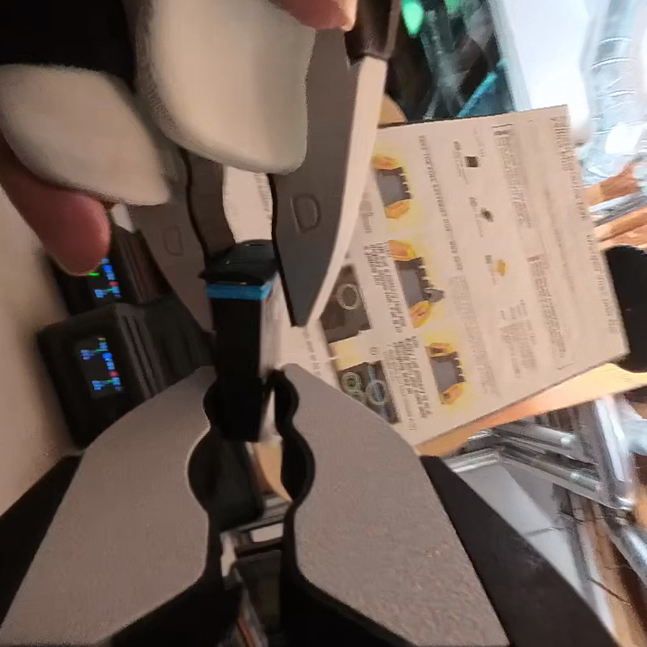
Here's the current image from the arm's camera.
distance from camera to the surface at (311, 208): 0.116 meters.
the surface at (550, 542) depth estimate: 4.721 meters.
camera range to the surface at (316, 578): 0.067 meters.
